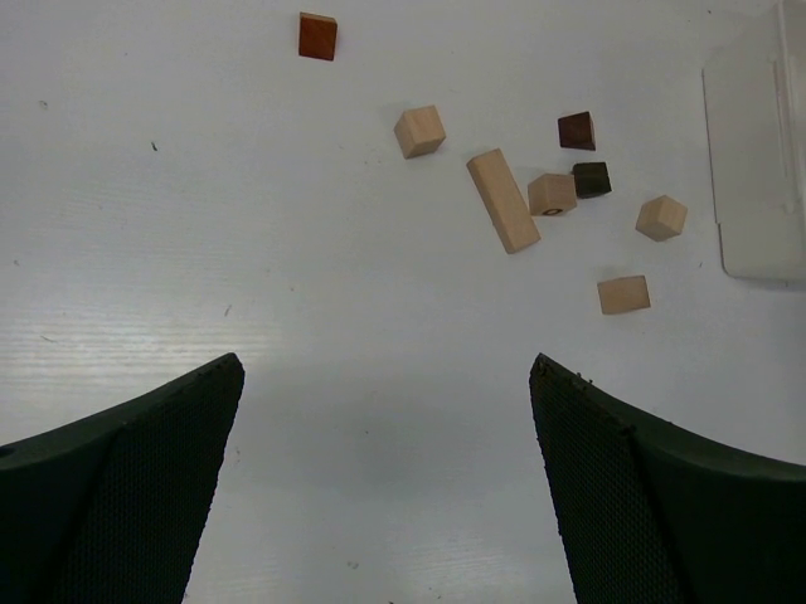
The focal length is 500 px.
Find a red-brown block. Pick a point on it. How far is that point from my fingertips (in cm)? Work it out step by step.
Where the fingertips would meet: pixel (382, 361), depth ≈ 14.9 cm
Red-brown block: pixel (316, 34), depth ≈ 40.3 cm
Ahead = object depth − fingertip depth = 40.3 − 14.9 = 25.4 cm
Right of the fingertips ≈ -6.5 cm
Down from the fingertips ≈ -24.0 cm
Straight-line distance = √(ahead² + right² + down²) = √(25.4² + (-6.5)² + (-24.0)²) = 35.5 cm
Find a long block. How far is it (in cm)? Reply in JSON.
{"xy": [501, 201], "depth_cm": 43.0}
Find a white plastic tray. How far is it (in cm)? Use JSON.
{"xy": [754, 162], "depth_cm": 47.9}
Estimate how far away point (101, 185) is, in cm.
35.4
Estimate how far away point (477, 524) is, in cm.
40.0
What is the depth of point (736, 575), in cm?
6.1
